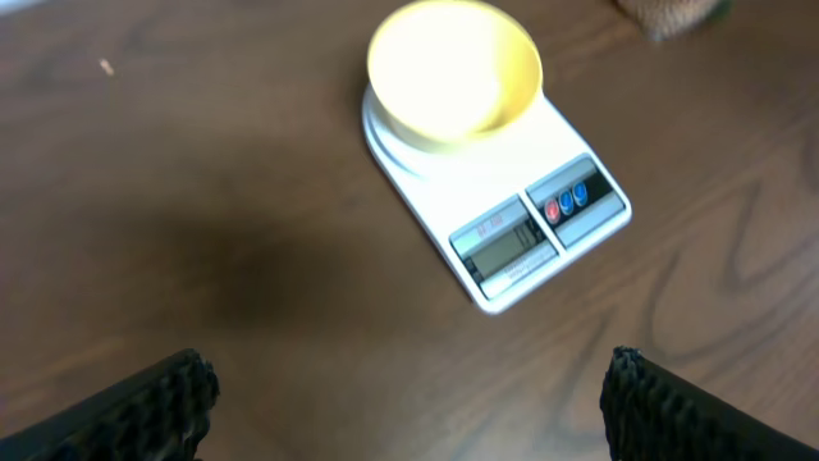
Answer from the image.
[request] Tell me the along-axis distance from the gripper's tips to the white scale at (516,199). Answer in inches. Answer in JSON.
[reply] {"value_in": 8.8}
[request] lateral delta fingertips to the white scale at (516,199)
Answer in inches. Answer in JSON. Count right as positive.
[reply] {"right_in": 3.1}
